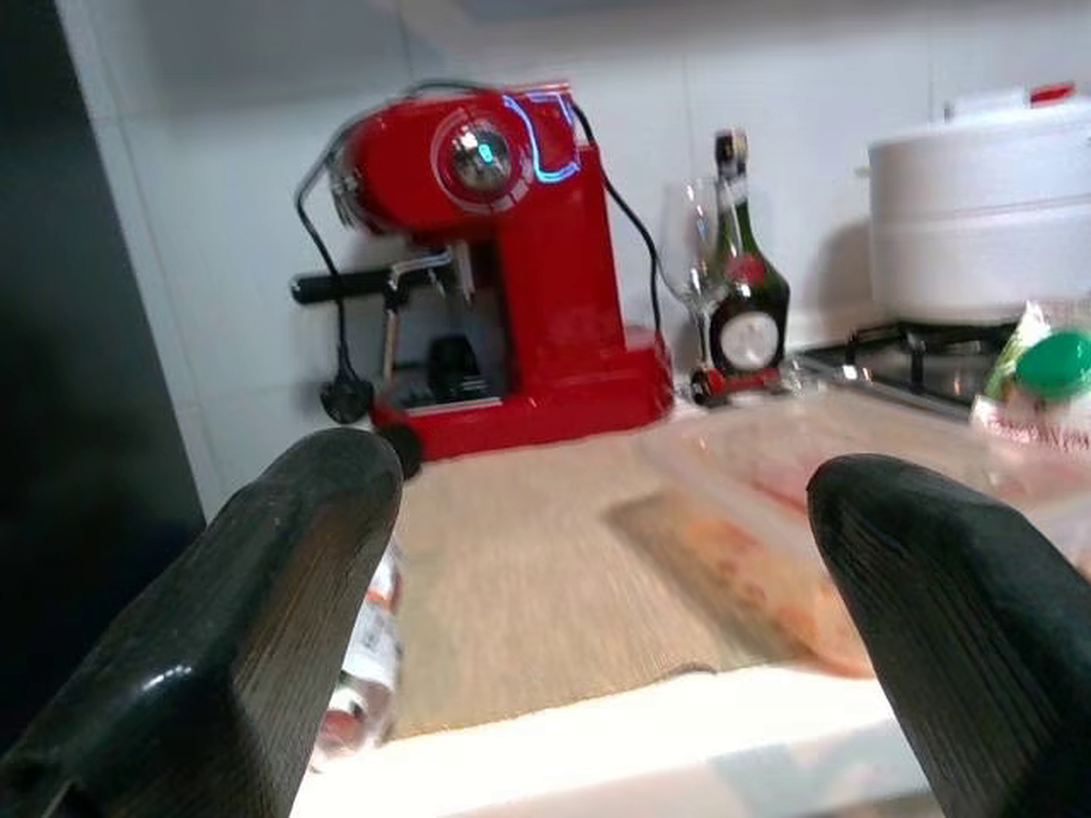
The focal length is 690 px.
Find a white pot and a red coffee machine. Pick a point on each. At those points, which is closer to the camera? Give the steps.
White pot: pixel (979, 200), depth ≈ 57.3 cm
Red coffee machine: pixel (483, 174), depth ≈ 51.8 cm
Comparison: 51.8 < 57.3
Closer to the camera: red coffee machine
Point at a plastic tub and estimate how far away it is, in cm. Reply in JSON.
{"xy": [747, 460], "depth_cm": 35.5}
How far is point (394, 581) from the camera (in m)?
0.339
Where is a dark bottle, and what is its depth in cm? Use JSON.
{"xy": [747, 324], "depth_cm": 67.4}
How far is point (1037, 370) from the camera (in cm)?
29.0
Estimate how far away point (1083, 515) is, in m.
0.242
